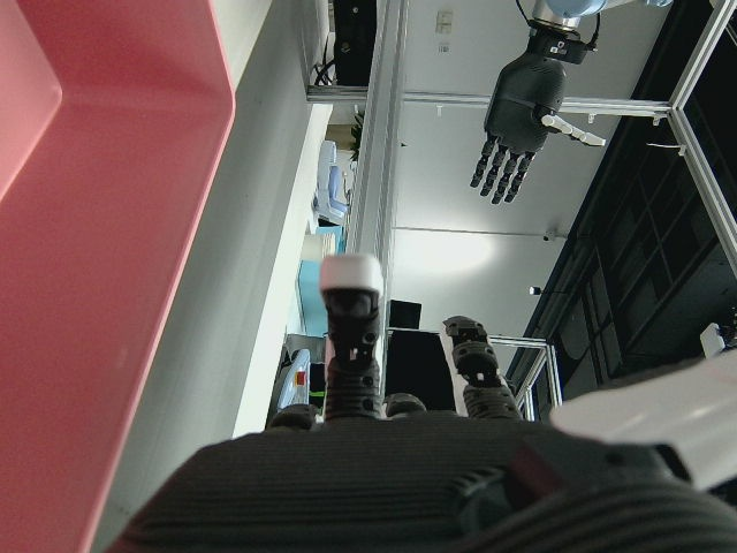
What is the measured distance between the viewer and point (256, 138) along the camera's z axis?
720mm

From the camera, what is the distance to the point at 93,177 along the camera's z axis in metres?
0.281

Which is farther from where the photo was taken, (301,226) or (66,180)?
(301,226)

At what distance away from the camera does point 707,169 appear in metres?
1.111

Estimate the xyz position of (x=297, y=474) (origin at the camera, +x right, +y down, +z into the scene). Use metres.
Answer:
(-0.011, 0.030, 0.083)

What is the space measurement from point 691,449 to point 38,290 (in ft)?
0.847

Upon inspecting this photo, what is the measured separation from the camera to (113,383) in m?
0.218

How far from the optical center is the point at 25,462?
0.201 meters

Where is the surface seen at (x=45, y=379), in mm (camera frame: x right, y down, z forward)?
(-134, 41, 219)

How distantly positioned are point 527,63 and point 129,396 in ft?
2.326

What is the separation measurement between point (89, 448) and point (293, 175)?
0.800 meters

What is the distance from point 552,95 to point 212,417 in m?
0.618

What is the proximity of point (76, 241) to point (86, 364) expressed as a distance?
0.069 meters

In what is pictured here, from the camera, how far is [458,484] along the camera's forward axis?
0.261ft

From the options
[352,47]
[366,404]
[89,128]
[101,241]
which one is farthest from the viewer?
[352,47]

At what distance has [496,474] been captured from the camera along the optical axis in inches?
3.16

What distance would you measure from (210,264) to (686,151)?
107.7 centimetres

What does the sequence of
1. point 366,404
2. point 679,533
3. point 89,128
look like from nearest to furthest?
1. point 679,533
2. point 366,404
3. point 89,128

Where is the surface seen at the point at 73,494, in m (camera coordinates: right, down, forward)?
(-0.108, 0.078, 0.194)

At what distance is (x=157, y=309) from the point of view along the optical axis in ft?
0.777

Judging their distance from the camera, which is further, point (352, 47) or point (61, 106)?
point (352, 47)

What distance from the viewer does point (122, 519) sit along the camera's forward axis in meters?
0.417

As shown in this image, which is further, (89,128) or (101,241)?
(89,128)
